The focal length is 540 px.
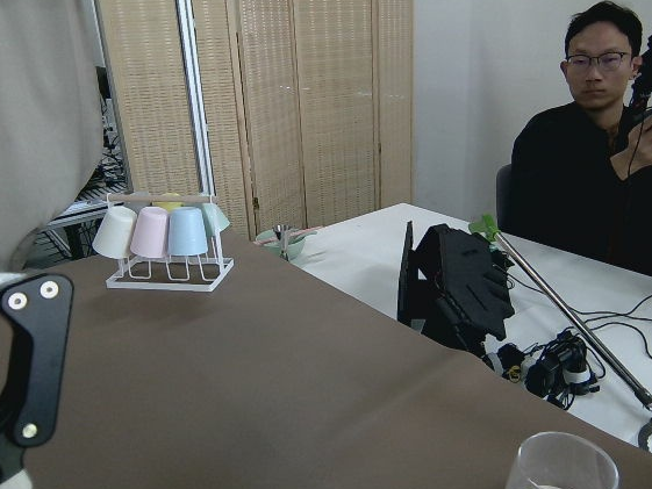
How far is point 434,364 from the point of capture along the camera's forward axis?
797 millimetres

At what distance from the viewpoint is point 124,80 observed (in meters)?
1.67

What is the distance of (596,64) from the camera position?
1332mm

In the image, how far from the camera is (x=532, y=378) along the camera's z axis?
0.80 meters

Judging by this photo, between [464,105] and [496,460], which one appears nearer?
[496,460]

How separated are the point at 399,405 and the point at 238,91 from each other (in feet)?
4.41

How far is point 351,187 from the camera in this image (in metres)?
2.44

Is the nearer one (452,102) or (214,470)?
(214,470)

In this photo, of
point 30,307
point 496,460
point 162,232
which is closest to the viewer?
point 30,307

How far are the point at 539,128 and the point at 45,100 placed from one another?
1.45 metres

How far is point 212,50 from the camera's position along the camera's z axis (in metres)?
1.69

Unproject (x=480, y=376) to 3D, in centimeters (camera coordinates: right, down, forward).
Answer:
(22.0, 18.8, 76.5)

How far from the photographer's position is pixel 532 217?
154.9cm

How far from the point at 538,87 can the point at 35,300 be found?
280.5 centimetres

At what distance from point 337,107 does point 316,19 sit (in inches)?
14.24

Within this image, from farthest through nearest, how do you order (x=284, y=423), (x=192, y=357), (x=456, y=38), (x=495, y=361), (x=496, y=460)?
(x=456, y=38), (x=495, y=361), (x=192, y=357), (x=284, y=423), (x=496, y=460)

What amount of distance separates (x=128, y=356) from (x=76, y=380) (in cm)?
8.2

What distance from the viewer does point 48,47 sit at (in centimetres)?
158.5

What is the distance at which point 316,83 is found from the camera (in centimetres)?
216.8

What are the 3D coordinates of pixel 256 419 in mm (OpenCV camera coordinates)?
(-91, 229, 708)

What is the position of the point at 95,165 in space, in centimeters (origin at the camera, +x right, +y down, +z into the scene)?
(-78.7, -27.1, 184.8)

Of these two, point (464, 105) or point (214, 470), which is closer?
point (214, 470)

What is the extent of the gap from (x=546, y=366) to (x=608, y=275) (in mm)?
592
